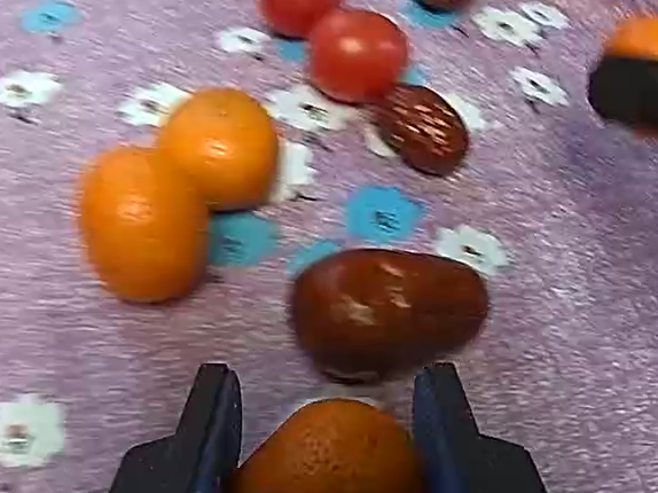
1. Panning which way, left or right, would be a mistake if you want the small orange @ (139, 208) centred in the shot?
Right
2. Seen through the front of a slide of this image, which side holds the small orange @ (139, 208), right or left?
Left
